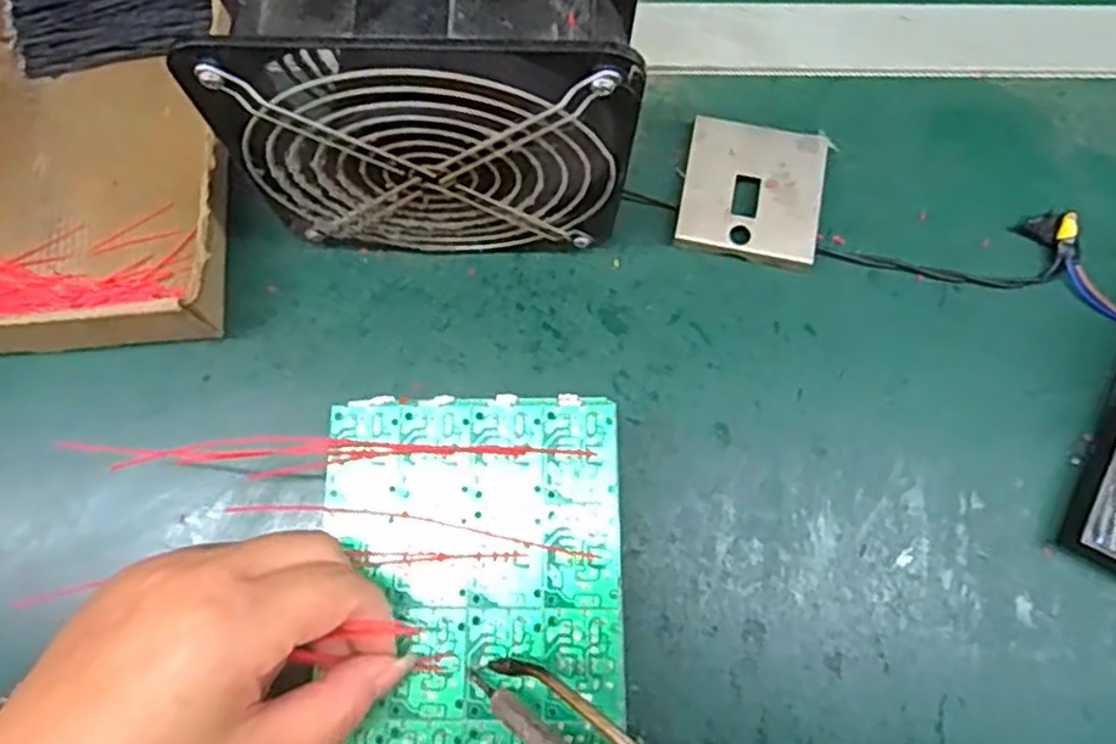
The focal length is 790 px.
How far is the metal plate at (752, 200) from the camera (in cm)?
37.7
